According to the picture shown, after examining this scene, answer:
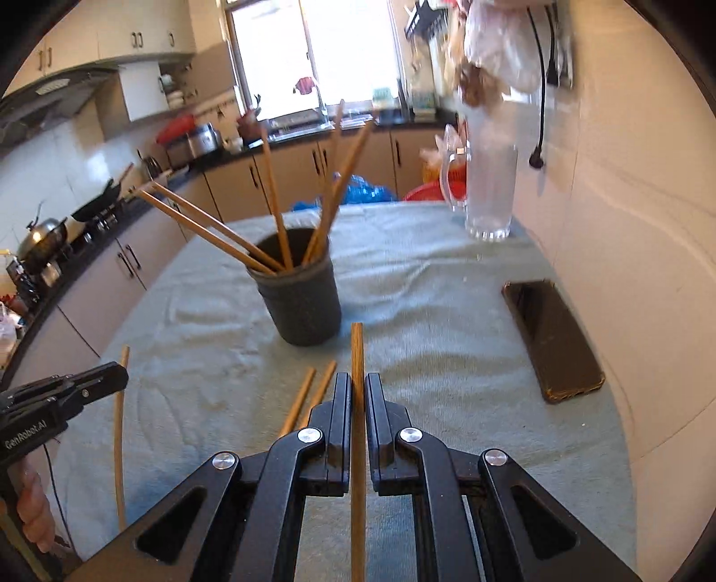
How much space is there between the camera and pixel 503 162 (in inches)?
11.95

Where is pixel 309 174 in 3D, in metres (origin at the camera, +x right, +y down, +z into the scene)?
(-0.228, -0.712, 1.321)

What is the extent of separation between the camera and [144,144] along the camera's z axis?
1232 mm

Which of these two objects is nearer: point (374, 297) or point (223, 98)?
point (374, 297)

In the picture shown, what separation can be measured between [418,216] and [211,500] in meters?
0.490

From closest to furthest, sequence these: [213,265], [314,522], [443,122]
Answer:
1. [314,522]
2. [213,265]
3. [443,122]

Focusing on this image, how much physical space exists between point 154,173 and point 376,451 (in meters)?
2.006

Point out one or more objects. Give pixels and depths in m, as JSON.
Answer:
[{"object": "dark holder", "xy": [304, 296], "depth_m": 0.240}]

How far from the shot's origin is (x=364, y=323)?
300 mm

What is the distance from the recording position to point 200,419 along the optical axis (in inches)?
9.14

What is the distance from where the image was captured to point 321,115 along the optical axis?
1.392 m

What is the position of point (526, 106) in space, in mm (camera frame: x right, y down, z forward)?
(417, -488, 422)

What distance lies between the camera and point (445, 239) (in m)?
0.400

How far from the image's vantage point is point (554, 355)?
0.718 ft

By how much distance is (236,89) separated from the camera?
1356mm

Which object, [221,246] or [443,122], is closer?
[221,246]

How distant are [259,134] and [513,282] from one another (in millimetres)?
1781

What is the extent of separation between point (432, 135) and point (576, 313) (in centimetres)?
122.2
